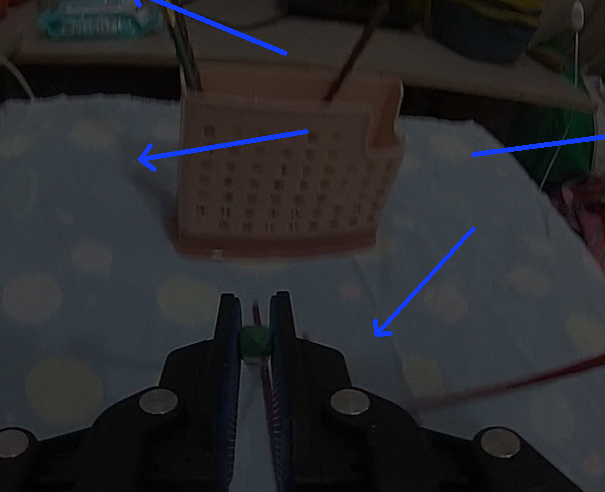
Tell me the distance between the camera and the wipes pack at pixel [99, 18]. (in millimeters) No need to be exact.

644 millimeters

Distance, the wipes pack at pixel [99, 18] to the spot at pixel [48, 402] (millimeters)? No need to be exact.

601 millimeters

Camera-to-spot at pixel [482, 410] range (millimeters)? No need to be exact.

341 millimeters

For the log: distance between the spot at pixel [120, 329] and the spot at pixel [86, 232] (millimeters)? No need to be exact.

107 millimeters

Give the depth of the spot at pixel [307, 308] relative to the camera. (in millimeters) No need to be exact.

385 millimeters

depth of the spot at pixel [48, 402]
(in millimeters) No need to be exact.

279 millimeters

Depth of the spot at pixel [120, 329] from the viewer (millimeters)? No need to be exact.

334 millimeters

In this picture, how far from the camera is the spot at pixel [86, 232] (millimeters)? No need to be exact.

391 millimeters

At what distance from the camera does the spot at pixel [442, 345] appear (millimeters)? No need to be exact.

379 millimeters

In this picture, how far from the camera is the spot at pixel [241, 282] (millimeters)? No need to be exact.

390 millimeters

